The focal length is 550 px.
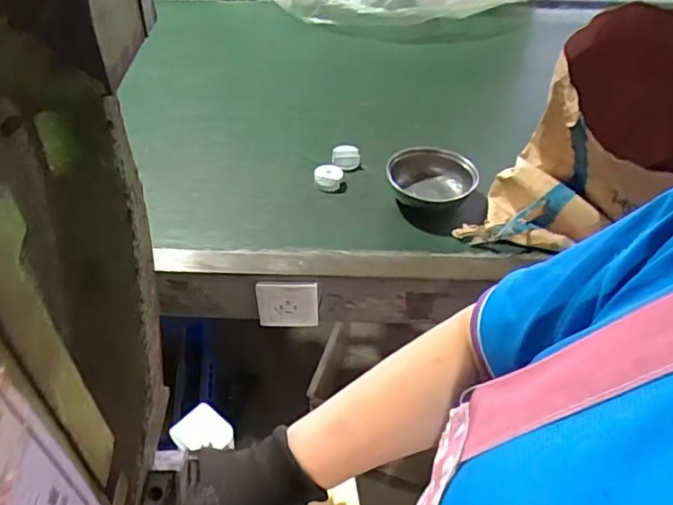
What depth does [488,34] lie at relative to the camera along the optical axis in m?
1.219

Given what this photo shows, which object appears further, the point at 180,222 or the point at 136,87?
the point at 136,87

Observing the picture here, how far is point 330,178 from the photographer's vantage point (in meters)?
0.946

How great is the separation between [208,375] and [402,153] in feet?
3.121

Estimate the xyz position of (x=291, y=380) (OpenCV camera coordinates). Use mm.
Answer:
(-137, 387, 1672)

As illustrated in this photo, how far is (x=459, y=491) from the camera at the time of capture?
0.778 ft

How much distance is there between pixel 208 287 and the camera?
800 mm

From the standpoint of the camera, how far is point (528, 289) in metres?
0.365

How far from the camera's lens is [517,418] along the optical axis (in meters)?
0.241

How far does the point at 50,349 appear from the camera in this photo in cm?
13.0

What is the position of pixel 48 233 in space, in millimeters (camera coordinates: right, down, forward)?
(-97, -7, 183)

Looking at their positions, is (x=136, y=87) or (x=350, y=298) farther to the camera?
(x=136, y=87)

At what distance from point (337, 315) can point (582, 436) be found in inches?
24.75

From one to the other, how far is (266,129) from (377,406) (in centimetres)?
79.9

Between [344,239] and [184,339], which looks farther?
[184,339]

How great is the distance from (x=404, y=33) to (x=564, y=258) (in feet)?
3.439

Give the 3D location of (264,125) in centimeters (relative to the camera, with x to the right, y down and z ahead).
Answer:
(-14.6, -25.8, 111.8)

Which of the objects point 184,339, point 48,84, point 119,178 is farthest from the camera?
point 184,339

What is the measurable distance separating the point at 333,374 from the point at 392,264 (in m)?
0.618

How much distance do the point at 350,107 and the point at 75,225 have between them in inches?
39.79

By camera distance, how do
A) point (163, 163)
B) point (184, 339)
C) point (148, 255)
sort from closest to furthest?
point (148, 255), point (163, 163), point (184, 339)

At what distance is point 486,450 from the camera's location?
0.244 m

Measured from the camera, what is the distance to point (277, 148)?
1041 millimetres
